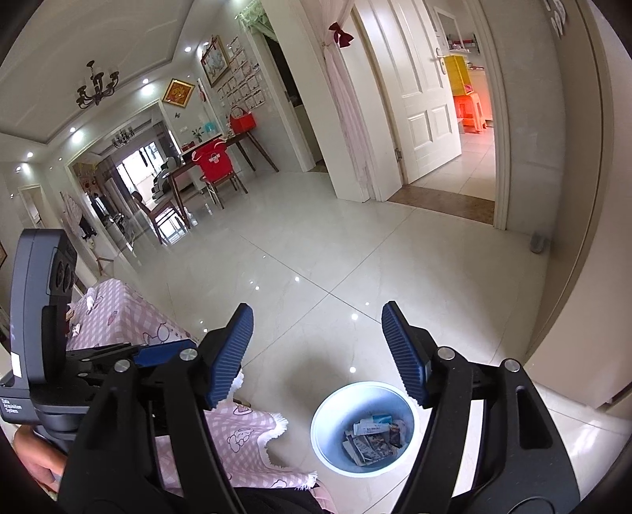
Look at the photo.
Q: Guess how far pixel (476, 74) is from the lens.
A: 6.9 ft
Q: From where the camera is, is pixel (221, 159) the more distant one compared to pixel (451, 140)?
A: Yes
Q: Which sits closer to the camera, pixel (490, 159) or pixel (168, 205), in this frame?
A: Pixel (490, 159)
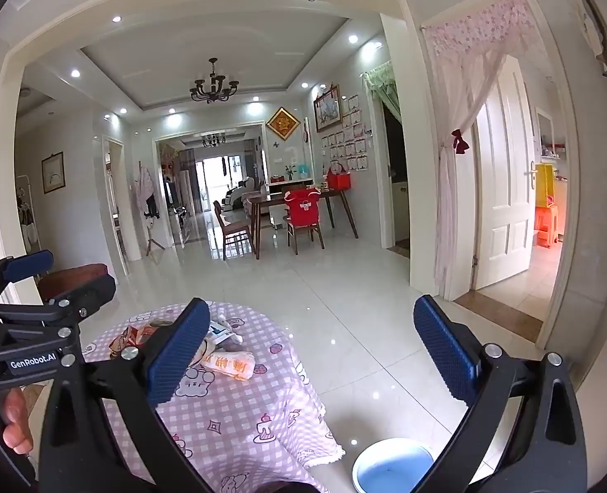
Q: Guess how far pixel (382, 206) is from the lens.
A: 9.9 ft
Q: From where the camera is, is pixel (189, 85) the more distant one compared to pixel (230, 38)?
A: Yes
Q: Which sits closer to the camera, pixel (409, 101) or pixel (398, 123), in this frame?
A: Pixel (409, 101)
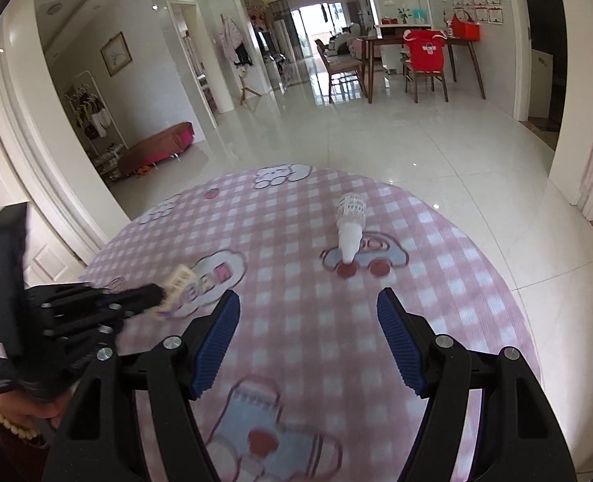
Q: Guess how far pixel (450, 197) is from the lens.
A: 3.9 ft
Q: From where the camera is, is pixel (344, 42) the more distant one compared to pixel (126, 295)?
A: Yes
Q: Which sits closer to the camera, pixel (357, 219) or pixel (239, 83), in this frame?
A: Pixel (357, 219)
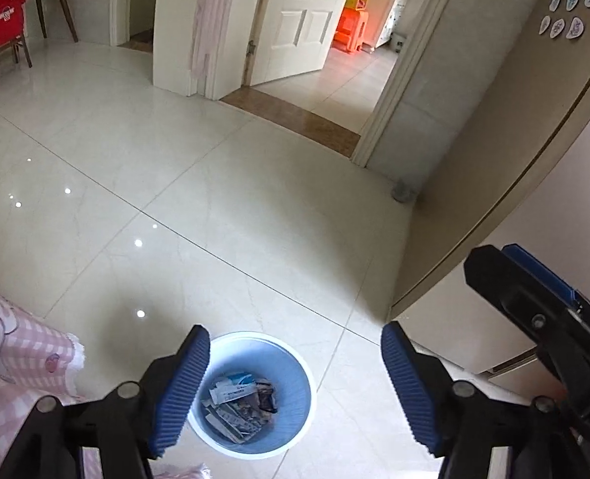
Q: Guess how far pixel (338, 215) is from the lens.
A: 4.1 ft
Q: From where the camera is, is pixel (69, 316) the more distant one compared to pixel (94, 38)?
A: No
Q: Which sits closer to the camera, pixel (411, 310) or pixel (125, 342), in this frame?
A: Pixel (125, 342)
